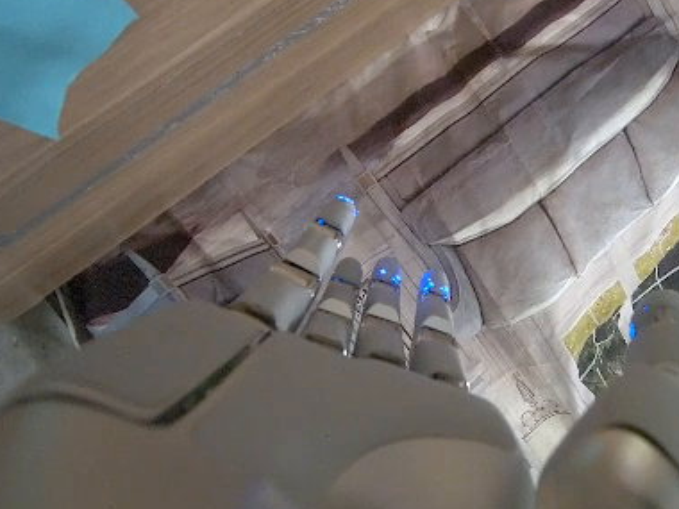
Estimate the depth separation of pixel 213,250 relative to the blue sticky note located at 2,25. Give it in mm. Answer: approximately 476 mm
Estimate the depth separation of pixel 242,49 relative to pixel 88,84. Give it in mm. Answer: approximately 69 mm
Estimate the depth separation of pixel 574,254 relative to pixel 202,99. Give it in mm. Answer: approximately 208 mm
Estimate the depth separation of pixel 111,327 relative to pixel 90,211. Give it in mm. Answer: approximately 182 mm
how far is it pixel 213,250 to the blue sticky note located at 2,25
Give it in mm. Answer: approximately 485 mm
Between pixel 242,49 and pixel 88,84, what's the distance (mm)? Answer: approximately 112 mm
